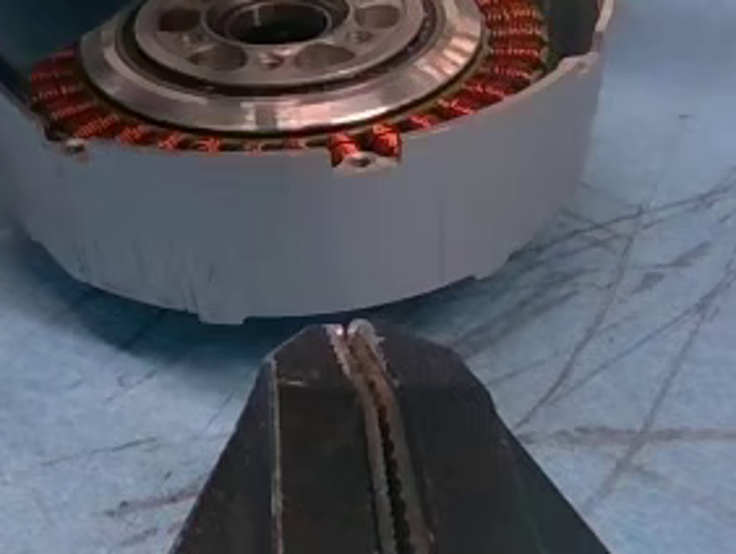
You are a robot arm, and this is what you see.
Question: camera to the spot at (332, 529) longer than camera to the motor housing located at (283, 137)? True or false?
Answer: false

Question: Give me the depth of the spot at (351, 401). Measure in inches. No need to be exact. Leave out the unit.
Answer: 3

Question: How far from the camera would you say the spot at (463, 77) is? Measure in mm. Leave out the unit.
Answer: 134

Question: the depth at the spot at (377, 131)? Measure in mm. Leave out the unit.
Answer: 124

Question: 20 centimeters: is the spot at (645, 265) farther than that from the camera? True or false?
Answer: false

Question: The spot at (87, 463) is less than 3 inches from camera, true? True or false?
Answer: false

